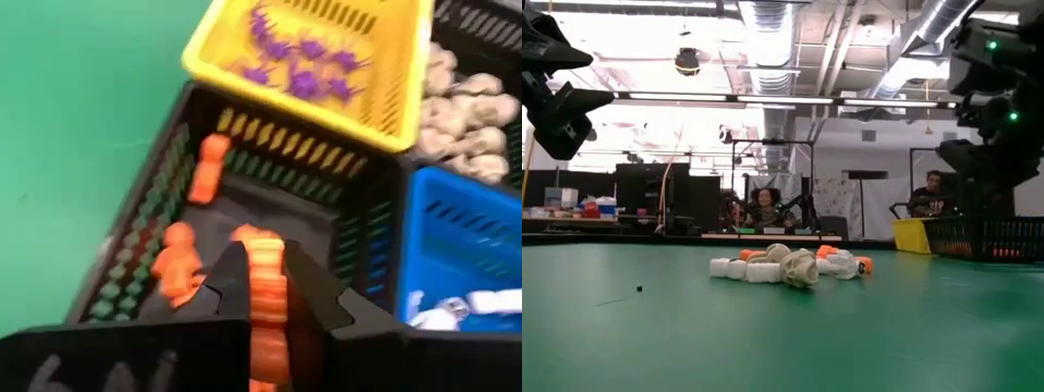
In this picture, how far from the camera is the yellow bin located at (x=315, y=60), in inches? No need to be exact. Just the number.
10
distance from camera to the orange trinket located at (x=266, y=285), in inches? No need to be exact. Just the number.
4
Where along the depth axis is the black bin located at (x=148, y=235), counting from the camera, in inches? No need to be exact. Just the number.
6
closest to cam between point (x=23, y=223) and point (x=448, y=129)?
point (x=23, y=223)
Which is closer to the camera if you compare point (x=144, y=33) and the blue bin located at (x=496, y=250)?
blue bin located at (x=496, y=250)
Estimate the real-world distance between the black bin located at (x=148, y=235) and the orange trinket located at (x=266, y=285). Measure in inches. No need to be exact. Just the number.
3
